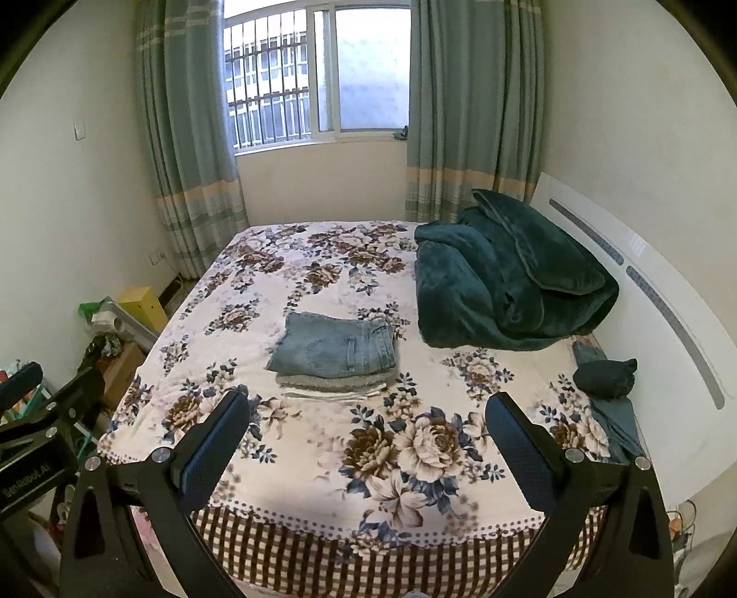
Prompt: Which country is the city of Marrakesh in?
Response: Marrakesh is in Morocco.

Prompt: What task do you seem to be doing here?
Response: Folding clothes on a bed.

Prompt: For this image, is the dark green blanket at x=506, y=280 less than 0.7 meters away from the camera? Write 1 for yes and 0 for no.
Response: 0

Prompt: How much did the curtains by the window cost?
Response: I can't tell what the curtains cost from the photo.

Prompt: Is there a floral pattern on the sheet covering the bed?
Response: Yes, the bed sheet has a floral pattern.

